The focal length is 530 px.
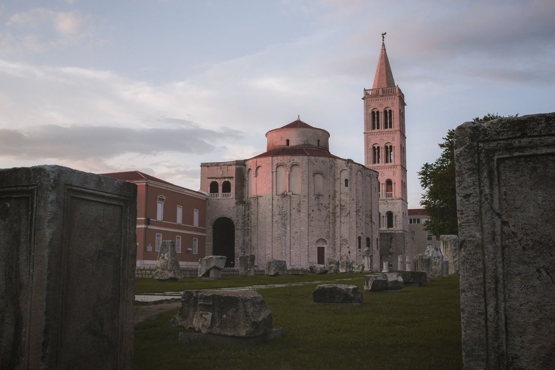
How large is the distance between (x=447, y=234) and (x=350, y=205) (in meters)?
16.3

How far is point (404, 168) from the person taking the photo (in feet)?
218

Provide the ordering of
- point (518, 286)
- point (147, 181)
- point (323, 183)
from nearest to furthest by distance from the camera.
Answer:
point (518, 286) → point (147, 181) → point (323, 183)

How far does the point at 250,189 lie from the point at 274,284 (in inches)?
1182

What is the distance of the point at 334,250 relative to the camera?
45.3 m

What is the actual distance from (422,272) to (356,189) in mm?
30585

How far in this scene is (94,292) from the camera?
4.51 metres

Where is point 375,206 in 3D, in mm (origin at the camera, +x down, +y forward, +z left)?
(1988, 49531, -9191)

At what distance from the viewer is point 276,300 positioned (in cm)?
1135

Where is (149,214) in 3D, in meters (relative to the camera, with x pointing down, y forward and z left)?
(2.18, 39.62, 9.59)

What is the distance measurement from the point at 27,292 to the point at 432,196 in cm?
2815

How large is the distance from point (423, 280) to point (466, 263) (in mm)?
12635

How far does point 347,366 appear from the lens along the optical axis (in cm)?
523

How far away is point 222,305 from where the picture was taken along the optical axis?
20.3ft

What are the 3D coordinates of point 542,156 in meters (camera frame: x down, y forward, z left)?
(-0.20, 3.61, -1.81)

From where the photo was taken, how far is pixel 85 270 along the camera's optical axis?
4406 mm

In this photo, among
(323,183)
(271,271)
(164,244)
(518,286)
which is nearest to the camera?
(518,286)

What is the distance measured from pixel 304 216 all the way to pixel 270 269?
1934 cm

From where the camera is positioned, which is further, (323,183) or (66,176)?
(323,183)

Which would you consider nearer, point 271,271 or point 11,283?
point 11,283

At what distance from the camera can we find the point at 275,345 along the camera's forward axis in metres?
6.14

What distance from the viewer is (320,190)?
46.4 meters

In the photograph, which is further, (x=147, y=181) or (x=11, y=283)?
(x=147, y=181)
